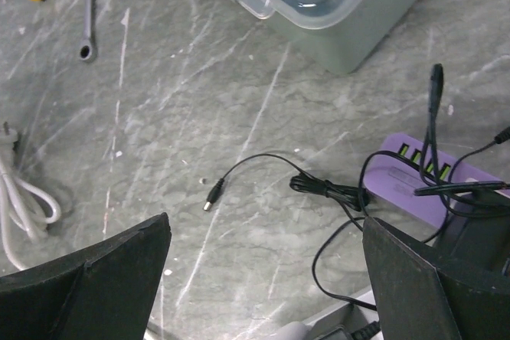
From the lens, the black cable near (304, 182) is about 0.283 meters away.
